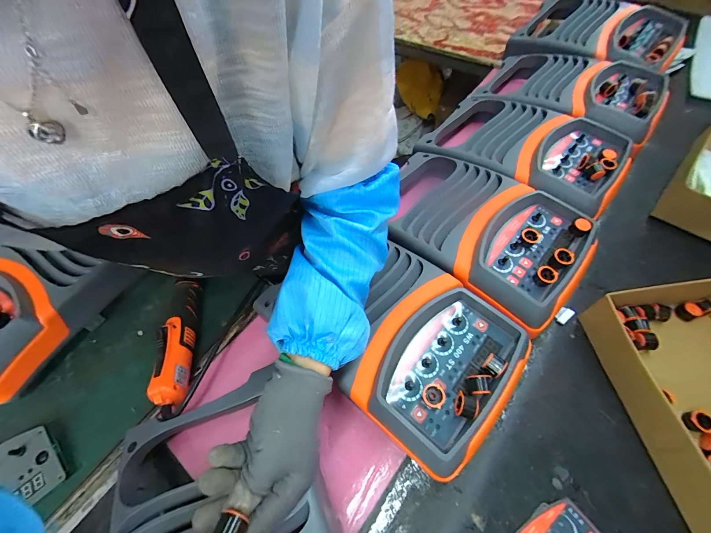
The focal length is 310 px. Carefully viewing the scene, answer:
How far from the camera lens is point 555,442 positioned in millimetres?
371

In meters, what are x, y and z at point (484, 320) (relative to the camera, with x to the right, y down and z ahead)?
(0.156, 0.066, 0.371)

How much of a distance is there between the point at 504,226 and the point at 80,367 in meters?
0.657

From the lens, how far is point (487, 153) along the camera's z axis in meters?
0.511

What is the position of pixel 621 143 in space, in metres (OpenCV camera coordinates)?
(0.437, -0.202, 0.502)

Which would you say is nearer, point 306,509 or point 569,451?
point 306,509

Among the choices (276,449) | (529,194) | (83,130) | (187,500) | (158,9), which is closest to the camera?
(158,9)

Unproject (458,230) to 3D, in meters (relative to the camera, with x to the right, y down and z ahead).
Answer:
(0.141, -0.049, 0.420)

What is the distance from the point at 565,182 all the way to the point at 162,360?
24.87 inches

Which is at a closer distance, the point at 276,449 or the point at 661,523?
the point at 276,449

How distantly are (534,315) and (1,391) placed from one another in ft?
2.290

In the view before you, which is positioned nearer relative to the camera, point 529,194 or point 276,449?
point 276,449

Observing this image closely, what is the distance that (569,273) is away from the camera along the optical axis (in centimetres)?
38.5

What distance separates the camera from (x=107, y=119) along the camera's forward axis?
15.6cm

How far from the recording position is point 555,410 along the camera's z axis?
38.9 cm

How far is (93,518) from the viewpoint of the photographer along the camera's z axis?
0.349 m

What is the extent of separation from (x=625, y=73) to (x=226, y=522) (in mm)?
843

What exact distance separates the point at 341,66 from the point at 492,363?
1.035 ft

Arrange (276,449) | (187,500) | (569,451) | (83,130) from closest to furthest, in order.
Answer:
(83,130) → (276,449) → (187,500) → (569,451)

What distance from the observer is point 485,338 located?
0.364 meters

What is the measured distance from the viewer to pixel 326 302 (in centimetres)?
27.9

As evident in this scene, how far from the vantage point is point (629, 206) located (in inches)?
24.16

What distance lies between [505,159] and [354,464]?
0.494 meters
